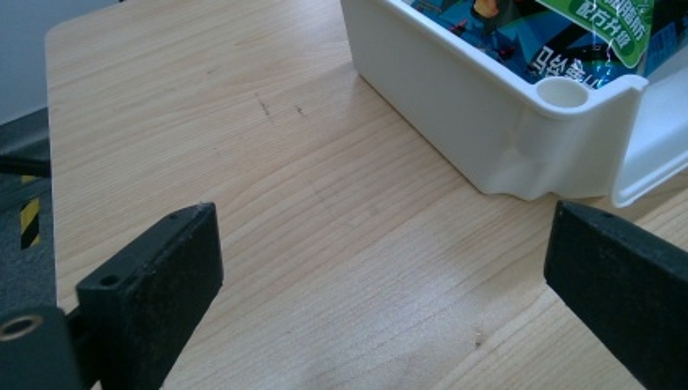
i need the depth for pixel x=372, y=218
19.1 centimetres.
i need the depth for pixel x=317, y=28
31.3 centimetres.
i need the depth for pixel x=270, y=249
18.6 centimetres.
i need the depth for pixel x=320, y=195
20.3 centimetres.
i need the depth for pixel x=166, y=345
7.1 centimetres.
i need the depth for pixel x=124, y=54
32.4 centimetres.
